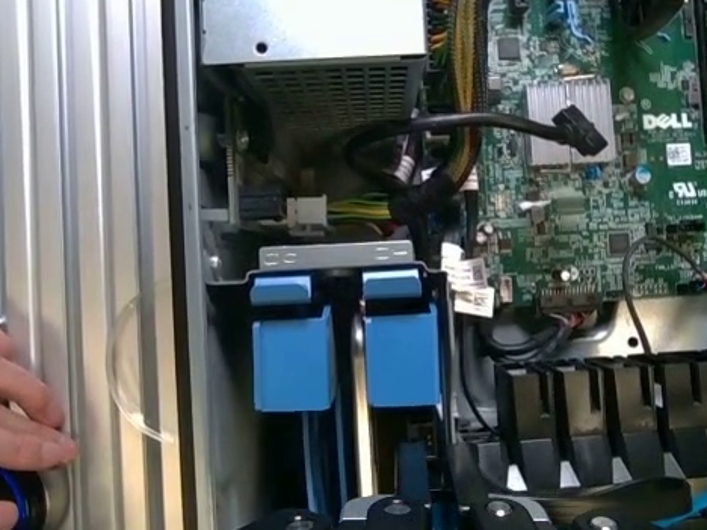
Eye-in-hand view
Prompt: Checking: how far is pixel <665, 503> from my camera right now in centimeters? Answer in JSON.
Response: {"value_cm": 17.5}

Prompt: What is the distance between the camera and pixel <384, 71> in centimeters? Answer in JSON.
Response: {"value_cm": 17.6}

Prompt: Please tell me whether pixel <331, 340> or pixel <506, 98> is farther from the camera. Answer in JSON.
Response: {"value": "pixel <506, 98>"}

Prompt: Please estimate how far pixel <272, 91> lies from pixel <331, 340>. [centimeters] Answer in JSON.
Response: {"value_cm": 8.1}

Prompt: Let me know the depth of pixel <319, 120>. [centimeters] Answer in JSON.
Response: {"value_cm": 22.8}

